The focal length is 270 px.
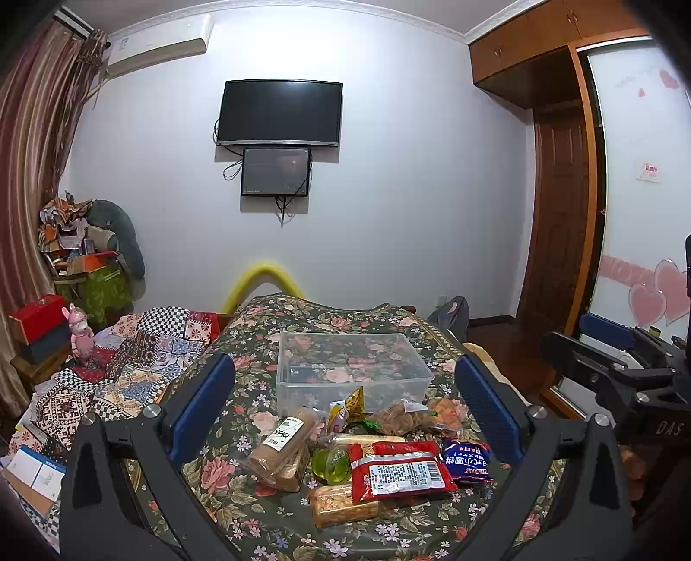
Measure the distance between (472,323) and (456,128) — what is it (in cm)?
158.5

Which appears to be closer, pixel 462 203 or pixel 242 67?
pixel 242 67

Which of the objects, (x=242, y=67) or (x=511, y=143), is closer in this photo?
(x=242, y=67)

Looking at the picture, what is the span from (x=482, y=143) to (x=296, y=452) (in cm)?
217.5

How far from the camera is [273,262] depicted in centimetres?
158.5

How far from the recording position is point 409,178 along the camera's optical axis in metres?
1.623

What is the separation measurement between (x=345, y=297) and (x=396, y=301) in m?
0.378

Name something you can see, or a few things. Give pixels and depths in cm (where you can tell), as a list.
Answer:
- cracker bar (341, 505): 20.4 cm
- floral-covered worktop (259, 518)

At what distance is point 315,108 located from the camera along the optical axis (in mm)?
1316

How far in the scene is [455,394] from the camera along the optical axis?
1.486ft

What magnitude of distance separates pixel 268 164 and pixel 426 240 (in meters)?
1.144

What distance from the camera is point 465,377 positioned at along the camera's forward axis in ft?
0.327

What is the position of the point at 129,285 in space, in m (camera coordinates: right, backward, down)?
(-1.474, -1.356, 0.045)

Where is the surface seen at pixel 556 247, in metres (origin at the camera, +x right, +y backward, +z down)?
(1.656, -1.599, -0.247)

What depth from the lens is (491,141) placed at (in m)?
1.670

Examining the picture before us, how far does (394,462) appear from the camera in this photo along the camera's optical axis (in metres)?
0.252

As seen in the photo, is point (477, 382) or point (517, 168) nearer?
point (477, 382)

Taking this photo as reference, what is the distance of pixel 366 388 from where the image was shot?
37.8 centimetres
